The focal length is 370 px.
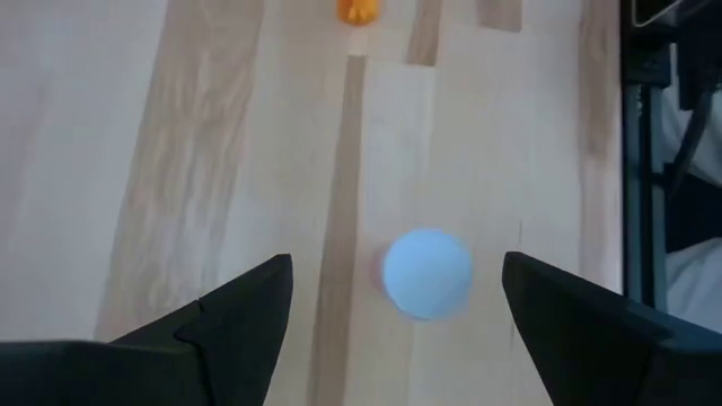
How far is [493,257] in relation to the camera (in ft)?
0.551

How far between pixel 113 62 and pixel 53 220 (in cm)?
7.6

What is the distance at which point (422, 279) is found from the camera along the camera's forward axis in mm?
104

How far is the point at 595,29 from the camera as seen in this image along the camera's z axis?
0.191 metres

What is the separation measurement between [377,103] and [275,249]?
0.083 meters

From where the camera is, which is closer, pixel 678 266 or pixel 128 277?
pixel 128 277

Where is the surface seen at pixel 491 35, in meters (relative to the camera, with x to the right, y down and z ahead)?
(0.065, -0.088, 0.186)

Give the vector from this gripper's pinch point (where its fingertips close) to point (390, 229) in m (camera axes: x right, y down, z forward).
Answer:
(0.002, -0.009, 0.057)

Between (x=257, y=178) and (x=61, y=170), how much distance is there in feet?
0.280

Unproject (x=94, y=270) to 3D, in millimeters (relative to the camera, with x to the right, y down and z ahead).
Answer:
(-115, 27, 154)

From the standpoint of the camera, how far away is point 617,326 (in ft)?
0.211

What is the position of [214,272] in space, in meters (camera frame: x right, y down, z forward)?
(-0.065, 0.028, 0.157)

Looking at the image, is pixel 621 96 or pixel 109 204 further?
pixel 621 96

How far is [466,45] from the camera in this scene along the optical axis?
0.604 ft

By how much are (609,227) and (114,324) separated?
227 millimetres

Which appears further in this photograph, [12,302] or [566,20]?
[566,20]

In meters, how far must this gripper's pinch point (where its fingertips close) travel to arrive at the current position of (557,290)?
0.044

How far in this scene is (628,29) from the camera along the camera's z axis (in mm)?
189

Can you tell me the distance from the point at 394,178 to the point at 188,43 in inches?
4.61

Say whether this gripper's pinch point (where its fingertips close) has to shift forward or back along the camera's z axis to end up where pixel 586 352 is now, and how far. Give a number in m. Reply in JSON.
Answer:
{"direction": "back", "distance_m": 0.037}

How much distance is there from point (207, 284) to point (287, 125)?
0.260 ft

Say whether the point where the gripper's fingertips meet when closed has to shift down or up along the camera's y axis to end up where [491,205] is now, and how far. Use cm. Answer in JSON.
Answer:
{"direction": "up", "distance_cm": 1.9}

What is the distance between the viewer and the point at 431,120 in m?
0.176

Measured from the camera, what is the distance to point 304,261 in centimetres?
16.1

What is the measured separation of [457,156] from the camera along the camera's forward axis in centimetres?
17.4
